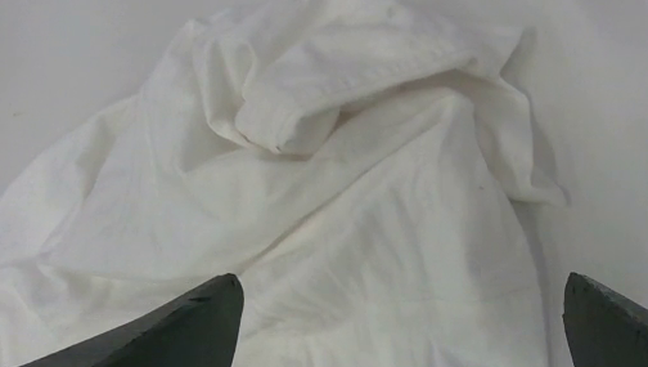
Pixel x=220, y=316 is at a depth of 13.5 centimeters.
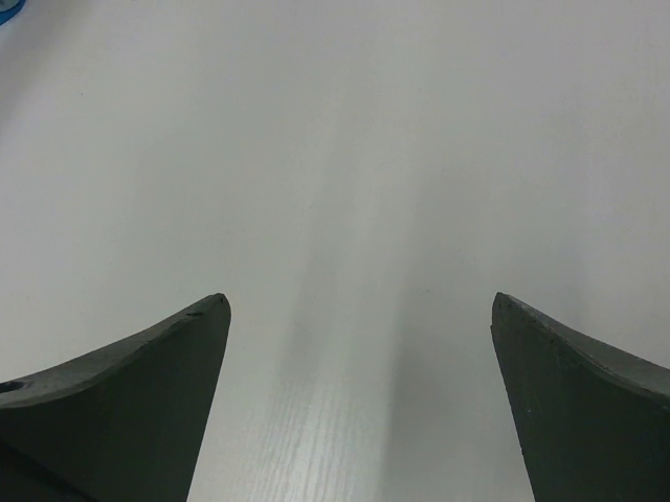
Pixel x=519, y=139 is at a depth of 25.5 centimeters.
